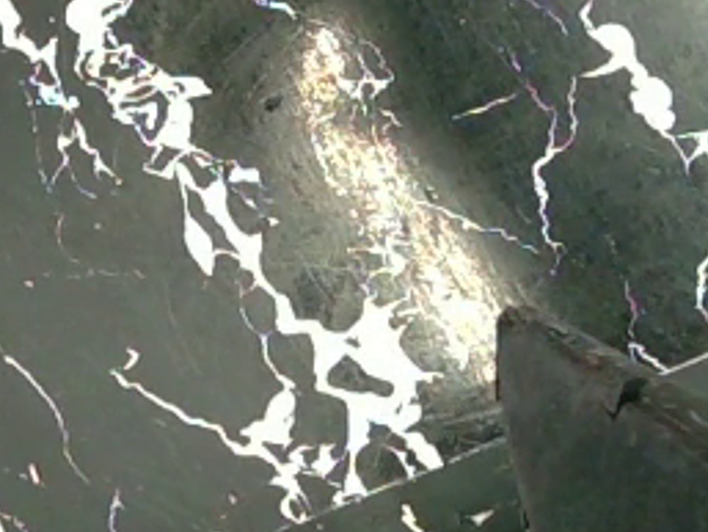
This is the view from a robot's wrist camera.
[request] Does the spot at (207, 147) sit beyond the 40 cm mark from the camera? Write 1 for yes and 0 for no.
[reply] 0
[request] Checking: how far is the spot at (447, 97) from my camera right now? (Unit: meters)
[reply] 0.263
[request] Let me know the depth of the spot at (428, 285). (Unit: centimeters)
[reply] 28.0
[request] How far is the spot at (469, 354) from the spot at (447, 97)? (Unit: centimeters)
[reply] 6.7
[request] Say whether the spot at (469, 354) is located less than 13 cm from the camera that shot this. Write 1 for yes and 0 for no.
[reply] 0
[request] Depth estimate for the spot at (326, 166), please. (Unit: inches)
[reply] 10.7
